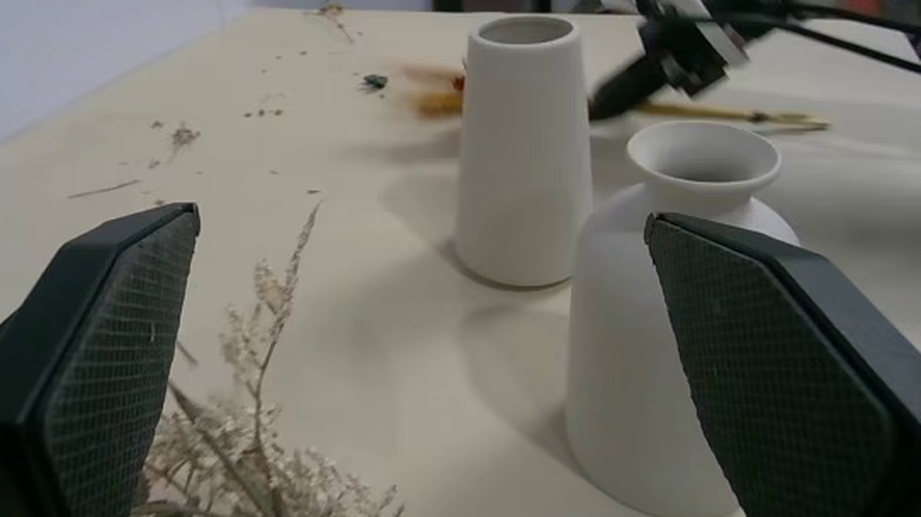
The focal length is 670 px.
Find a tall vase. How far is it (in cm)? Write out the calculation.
Location: (525, 176)
Opposite edges: (519, 286), (535, 16)
Size in the image = √((535 - 519)² + (286 - 16)²) = 270 px
Real size ≈ 14.6 cm
Depth = focal length × real size / size in the image = 670 × 14.6 / 270 = 36.2 cm
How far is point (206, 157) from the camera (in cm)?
58.2
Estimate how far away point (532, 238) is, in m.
0.362
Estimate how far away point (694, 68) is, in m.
0.433
